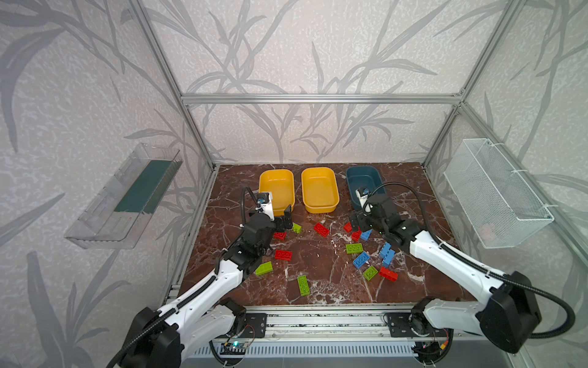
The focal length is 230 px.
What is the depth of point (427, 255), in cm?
52.9
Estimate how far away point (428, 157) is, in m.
1.21
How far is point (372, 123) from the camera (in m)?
1.08
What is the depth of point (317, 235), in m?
0.96
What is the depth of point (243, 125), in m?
1.08
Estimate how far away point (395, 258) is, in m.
0.90
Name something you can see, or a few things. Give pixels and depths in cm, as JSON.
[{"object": "white wire mesh basket", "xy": [504, 208], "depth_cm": 63.5}, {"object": "green lego", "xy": [351, 249], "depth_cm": 90.9}, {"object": "green lego", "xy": [371, 272], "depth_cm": 85.1}, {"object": "blue lego", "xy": [361, 259], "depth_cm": 88.3}, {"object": "long green lego", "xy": [303, 285], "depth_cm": 81.8}]
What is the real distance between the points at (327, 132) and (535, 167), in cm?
77.0
